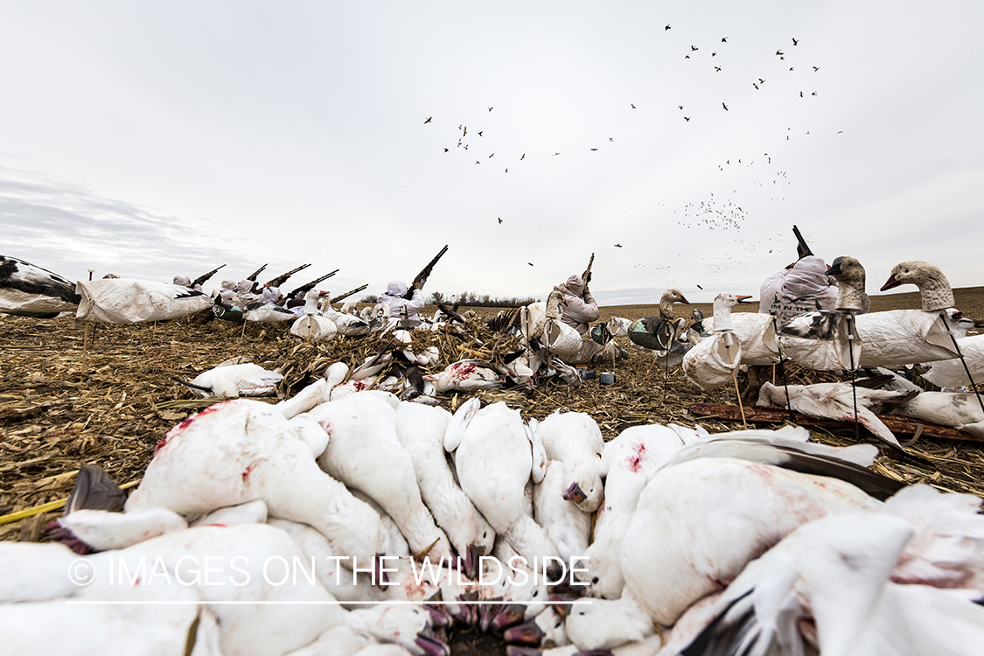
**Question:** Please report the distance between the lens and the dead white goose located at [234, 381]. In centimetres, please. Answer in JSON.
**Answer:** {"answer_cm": 162.8}

